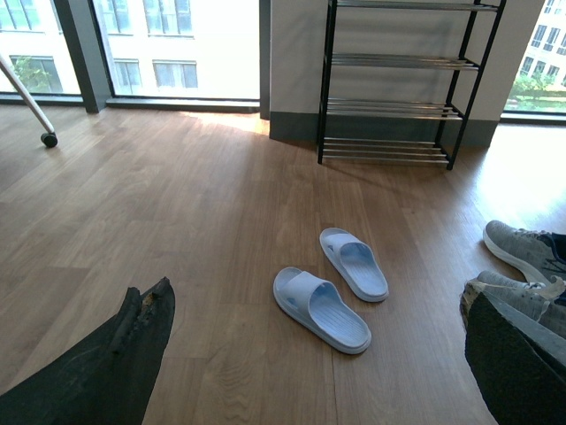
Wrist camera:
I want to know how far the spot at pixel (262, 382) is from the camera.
Somewhere near 608 millimeters.
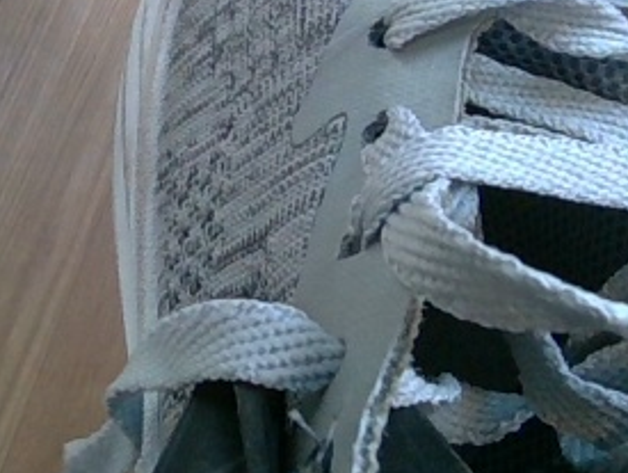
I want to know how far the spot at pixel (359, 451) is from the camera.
Somewhere near 74 millimeters.
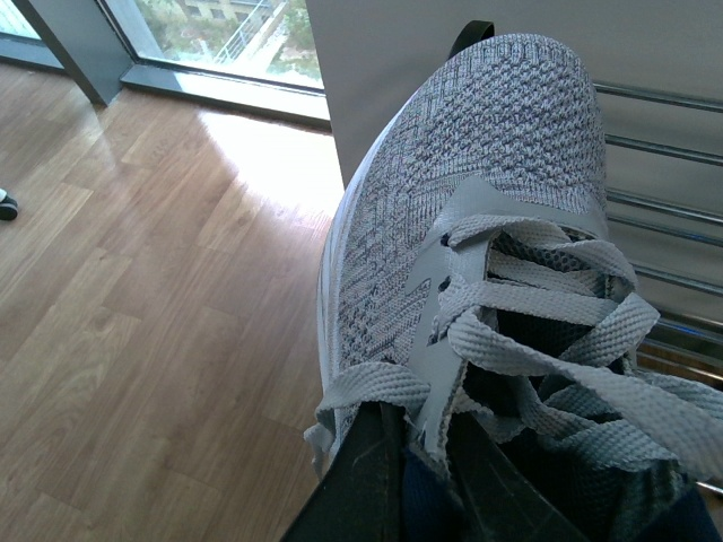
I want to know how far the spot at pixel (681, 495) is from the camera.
Somewhere near 78 millimeters.
